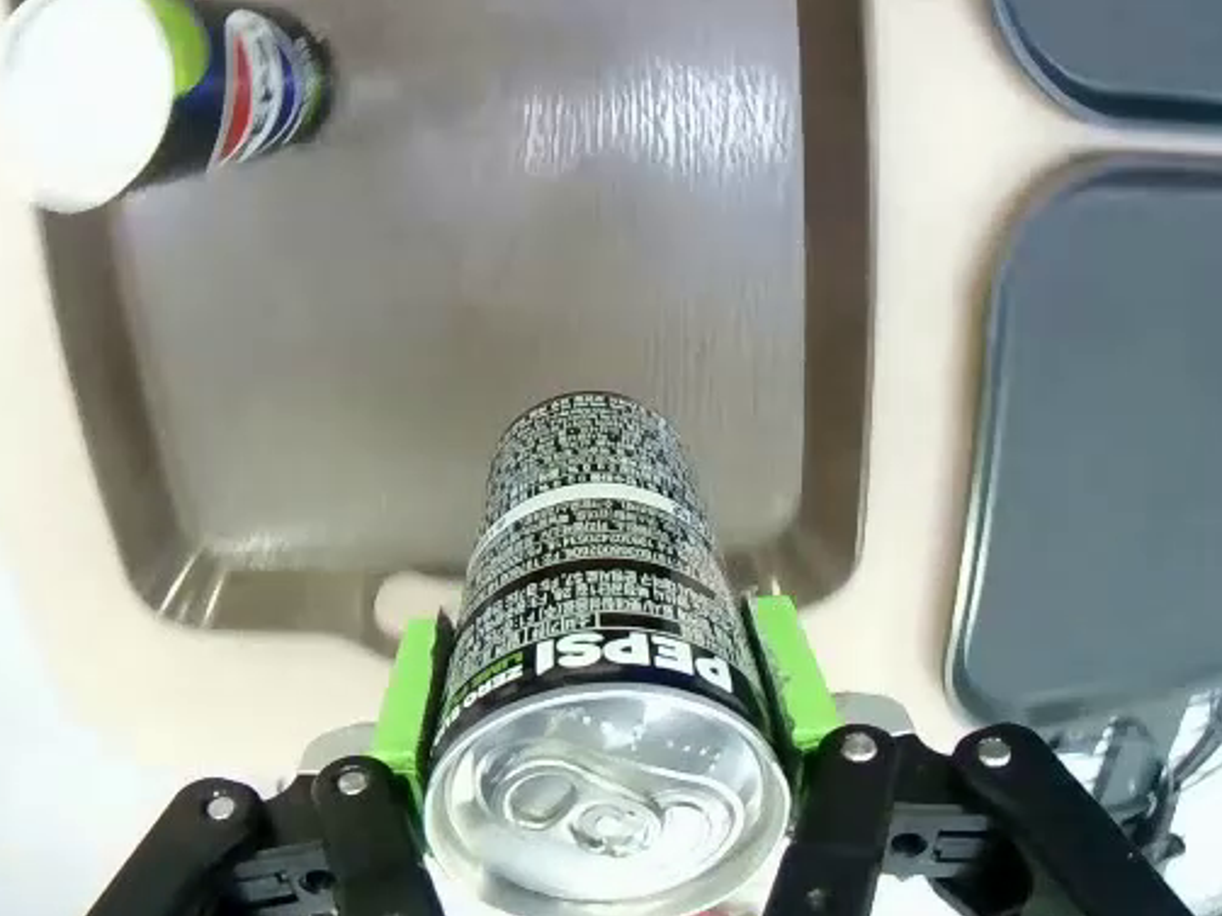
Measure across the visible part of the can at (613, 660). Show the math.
Physical size ≈ 5.1 cm
Edge pixels: (450, 660), (754, 660)
Size in pixels = 754 − 450 = 304 px
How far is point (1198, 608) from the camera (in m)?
0.34
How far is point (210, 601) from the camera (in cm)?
34.2
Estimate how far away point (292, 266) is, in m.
0.30
